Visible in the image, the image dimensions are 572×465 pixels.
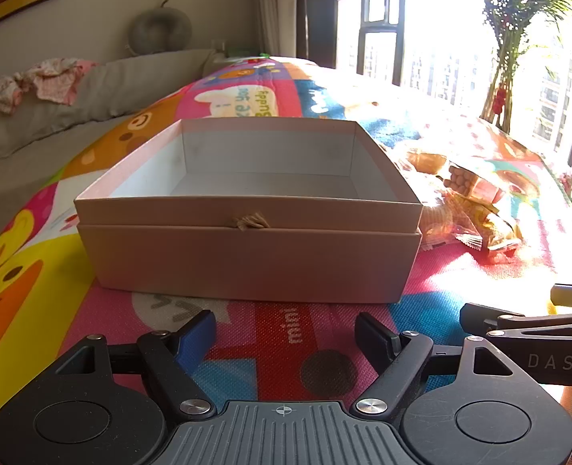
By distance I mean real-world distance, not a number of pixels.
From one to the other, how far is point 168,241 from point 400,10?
339.8 centimetres

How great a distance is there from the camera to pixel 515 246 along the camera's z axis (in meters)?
0.22

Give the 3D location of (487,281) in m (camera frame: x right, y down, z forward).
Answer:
(0.159, 0.036, 0.195)

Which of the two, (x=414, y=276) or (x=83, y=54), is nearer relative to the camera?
(x=414, y=276)

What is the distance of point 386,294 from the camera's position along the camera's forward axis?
0.558 ft

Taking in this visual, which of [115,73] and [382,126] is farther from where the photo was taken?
[115,73]

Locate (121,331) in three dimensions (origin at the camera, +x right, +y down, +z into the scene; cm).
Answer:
(-9.7, 5.7, 15.0)

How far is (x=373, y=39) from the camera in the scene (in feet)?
9.49

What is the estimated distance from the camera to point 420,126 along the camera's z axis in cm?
47.1

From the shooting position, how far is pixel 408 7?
2239 millimetres

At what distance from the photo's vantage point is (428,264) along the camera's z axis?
212 mm

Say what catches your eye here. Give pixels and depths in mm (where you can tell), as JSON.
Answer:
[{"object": "colourful cartoon play mat", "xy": [281, 343], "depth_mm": 152}, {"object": "grey sofa", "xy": [41, 115]}]

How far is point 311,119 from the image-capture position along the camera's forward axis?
29.1cm

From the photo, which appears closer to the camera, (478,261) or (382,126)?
(478,261)

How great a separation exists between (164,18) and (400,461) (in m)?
1.70

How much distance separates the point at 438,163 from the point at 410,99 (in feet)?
0.95

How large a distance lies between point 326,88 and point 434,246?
397mm

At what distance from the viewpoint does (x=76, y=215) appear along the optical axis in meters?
0.27
